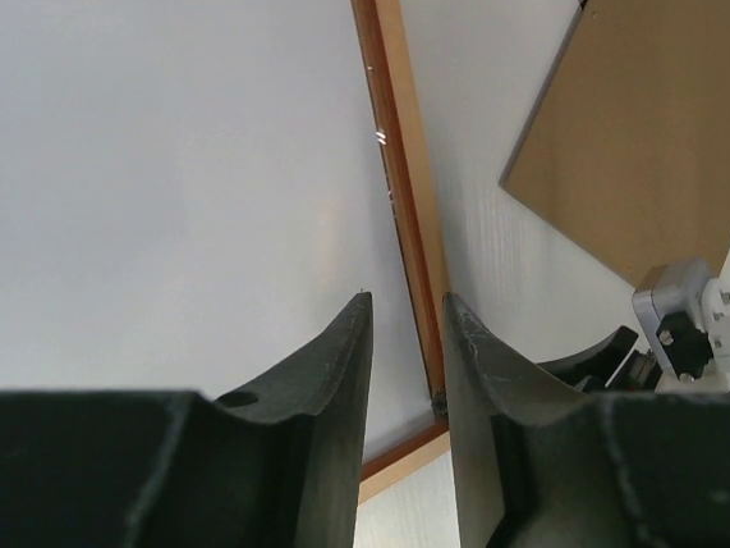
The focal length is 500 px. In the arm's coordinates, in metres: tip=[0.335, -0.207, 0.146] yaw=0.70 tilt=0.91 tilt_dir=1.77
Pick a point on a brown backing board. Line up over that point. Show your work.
Brown backing board: pixel (641, 154)
Spot straight below the gripper: (277, 253)
Error right in the image ~ 0.306 m
Error up in the image ~ 0.060 m
Image right, in the arm's axes = (cos(yaw), sin(yaw)) = (cos(0.70), sin(0.70)) = (0.765, 0.644)
Image up, in the arm's axes = (-sin(yaw), cos(yaw)) = (-0.644, 0.765)
Move = error right * image right + error up * image up = 0.306 * (0.765, 0.644) + 0.060 * (-0.644, 0.765) = (0.195, 0.243) m
New position = tip + move = (0.335, -0.207) + (0.195, 0.243) = (0.530, 0.036) m
Length of the move = sqrt(0.195**2 + 0.243**2) = 0.312 m
Already lined up (within 0.02 m)? 0.312 >= 0.02, so no
